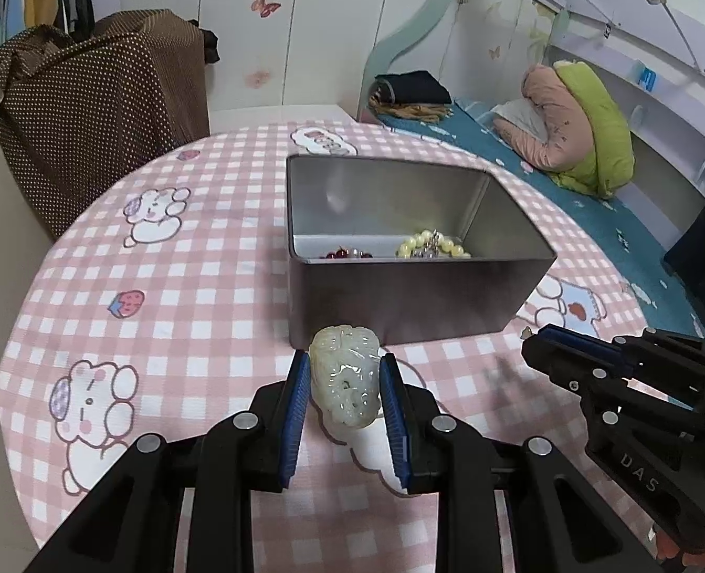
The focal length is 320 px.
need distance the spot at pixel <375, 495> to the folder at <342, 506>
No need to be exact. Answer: not visible
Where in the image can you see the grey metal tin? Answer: <397, 304>
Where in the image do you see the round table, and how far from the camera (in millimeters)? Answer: <176, 320>, 168 mm
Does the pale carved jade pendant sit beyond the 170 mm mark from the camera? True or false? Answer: false
